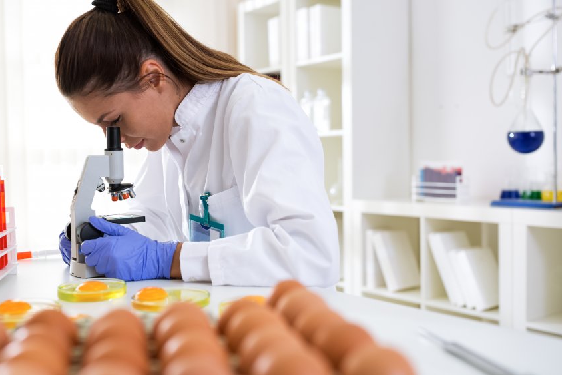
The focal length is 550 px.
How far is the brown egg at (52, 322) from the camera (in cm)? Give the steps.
Endpoints: (27, 320), (76, 337)
True span ≈ 5.7 cm
Apparent span = √((76 − 27)² + (337 − 320)²) = 52 px
Distance = focal length × true span ÷ apparent span = 550 × 5.7 ÷ 52 = 60.3 cm
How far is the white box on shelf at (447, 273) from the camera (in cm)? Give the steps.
Endpoints: (455, 231), (455, 305)
True span ≈ 30.2 cm
Apparent span = 305 − 231 = 74 px
Distance = focal length × true span ÷ apparent span = 550 × 30.2 ÷ 74 = 224.5 cm
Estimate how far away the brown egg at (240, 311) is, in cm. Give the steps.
Endpoints: (217, 326), (263, 298)
True span ≈ 6.1 cm
Apparent span = √((263 − 217)² + (326 − 298)²) = 54 px
Distance = focal length × true span ÷ apparent span = 550 × 6.1 ÷ 54 = 62.1 cm
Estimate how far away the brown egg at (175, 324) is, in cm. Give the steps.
Endpoints: (152, 331), (208, 317)
True span ≈ 5.9 cm
Apparent span = √((208 − 152)² + (331 − 317)²) = 58 px
Distance = focal length × true span ÷ apparent span = 550 × 5.9 ÷ 58 = 55.9 cm
